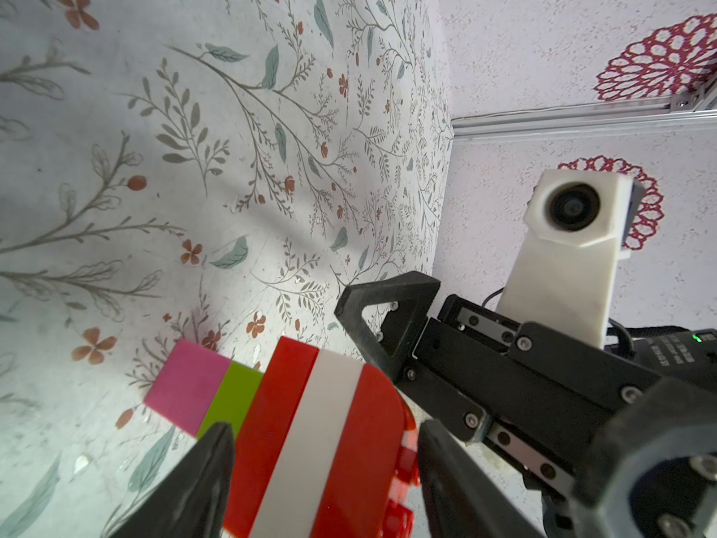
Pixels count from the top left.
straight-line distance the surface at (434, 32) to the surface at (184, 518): 59.5cm
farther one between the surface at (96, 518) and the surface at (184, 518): the surface at (96, 518)
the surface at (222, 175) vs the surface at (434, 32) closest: the surface at (222, 175)
